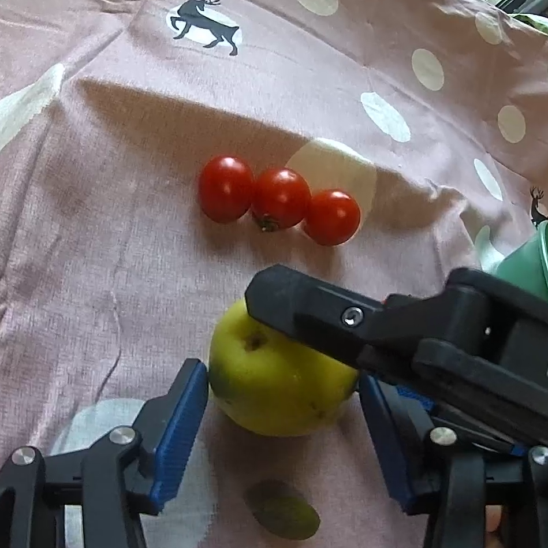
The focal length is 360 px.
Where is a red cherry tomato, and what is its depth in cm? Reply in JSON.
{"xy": [225, 181], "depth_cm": 15.5}
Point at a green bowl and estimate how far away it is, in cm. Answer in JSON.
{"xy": [533, 267], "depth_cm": 21.1}
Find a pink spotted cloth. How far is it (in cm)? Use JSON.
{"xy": [26, 267], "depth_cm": 9.6}
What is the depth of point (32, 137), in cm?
10.3
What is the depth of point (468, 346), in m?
0.049
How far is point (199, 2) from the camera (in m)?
0.228
